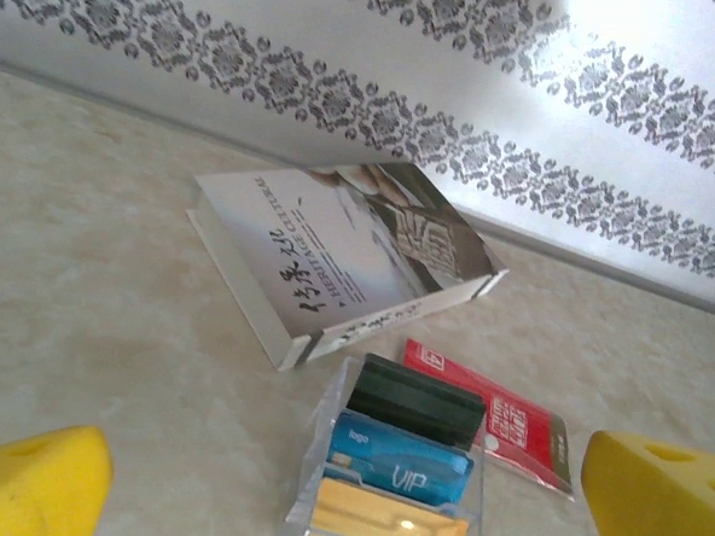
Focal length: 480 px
Q: What distance separates pixel (429, 128) from the camera? In cm, please. Digits only.
A: 54.1
Q: What distance separates pixel (19, 245) from the camera? In cm, please. Digits only.
A: 32.2
Q: What distance separates pixel (209, 327) from the camera? In cm, please. Digits only.
A: 34.2
Q: What distance separates pixel (349, 494) from the camera? In cm, please. Digits only.
A: 25.6
